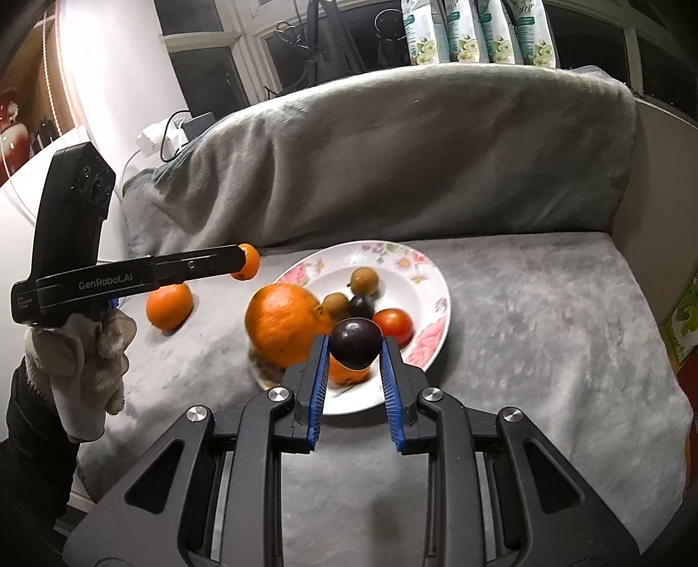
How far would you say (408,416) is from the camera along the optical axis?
72mm

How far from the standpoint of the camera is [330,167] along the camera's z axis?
27.0cm

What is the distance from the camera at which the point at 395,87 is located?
20.5cm

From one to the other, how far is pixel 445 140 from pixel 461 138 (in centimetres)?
1.7

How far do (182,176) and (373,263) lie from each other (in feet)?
0.963

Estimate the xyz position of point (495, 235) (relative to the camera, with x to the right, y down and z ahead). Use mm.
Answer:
(167, -46, 278)

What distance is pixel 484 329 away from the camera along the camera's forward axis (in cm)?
20.1

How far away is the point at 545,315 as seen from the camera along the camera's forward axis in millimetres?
187

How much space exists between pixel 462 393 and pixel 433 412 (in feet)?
0.388

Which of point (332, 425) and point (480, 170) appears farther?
point (480, 170)

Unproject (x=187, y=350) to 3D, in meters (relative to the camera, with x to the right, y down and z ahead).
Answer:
(-0.200, 0.091, 0.275)

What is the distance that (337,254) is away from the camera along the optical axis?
0.285 meters

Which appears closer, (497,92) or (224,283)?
(497,92)

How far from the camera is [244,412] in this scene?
2.67 inches

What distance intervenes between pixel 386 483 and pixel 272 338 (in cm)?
12.6

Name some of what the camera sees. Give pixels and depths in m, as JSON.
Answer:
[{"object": "floral plate", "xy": [430, 279], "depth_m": 0.222}, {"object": "glossy round plum", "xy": [356, 343], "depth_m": 0.111}]

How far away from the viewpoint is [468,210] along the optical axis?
27.4cm

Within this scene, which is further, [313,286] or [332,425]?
[313,286]
